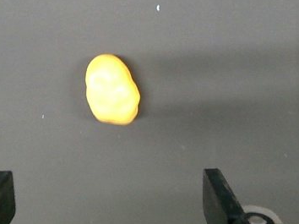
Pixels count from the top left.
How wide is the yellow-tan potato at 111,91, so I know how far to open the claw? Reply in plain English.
A grasp on the yellow-tan potato at 111,91 requires a jaw opening of about 67 mm.
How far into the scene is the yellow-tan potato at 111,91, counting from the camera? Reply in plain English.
From where the picture was taken, the yellow-tan potato at 111,91 is about 405 mm away.
